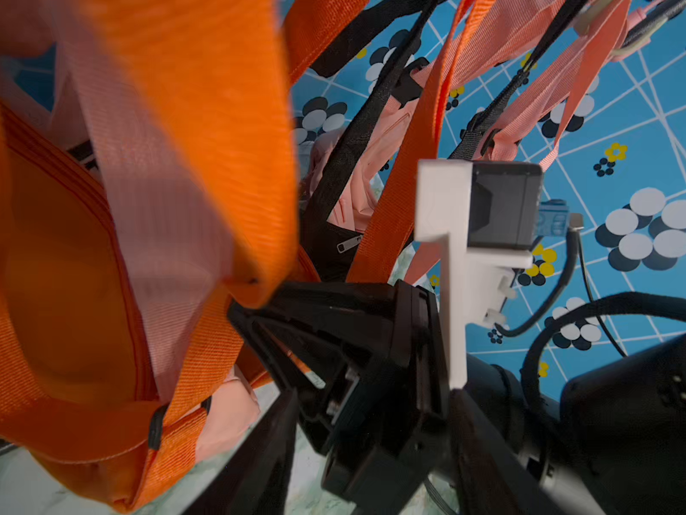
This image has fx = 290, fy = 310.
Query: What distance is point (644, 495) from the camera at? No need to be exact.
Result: The camera is 9 centimeters from point (644, 495).
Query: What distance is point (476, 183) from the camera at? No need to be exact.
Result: The camera is 10 centimeters from point (476, 183).
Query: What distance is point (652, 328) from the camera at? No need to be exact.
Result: The camera is 51 centimeters from point (652, 328).
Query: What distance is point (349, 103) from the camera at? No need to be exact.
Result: The camera is 59 centimeters from point (349, 103).
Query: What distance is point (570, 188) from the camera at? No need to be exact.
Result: The camera is 54 centimeters from point (570, 188).
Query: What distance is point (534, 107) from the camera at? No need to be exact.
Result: The camera is 26 centimeters from point (534, 107).
